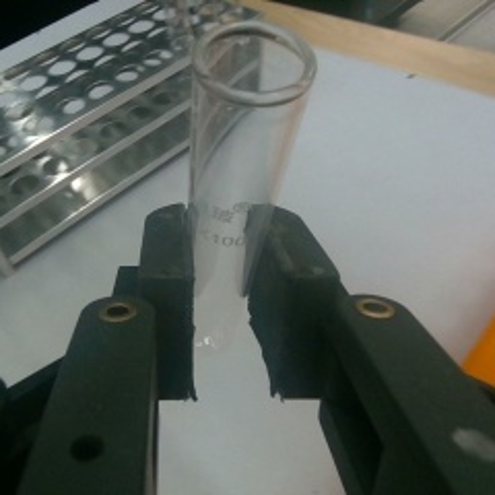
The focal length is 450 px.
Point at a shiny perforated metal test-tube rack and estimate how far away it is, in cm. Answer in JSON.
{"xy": [58, 130], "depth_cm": 25.9}
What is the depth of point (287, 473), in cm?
19.2
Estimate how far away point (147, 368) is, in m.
0.060
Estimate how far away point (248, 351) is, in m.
0.231
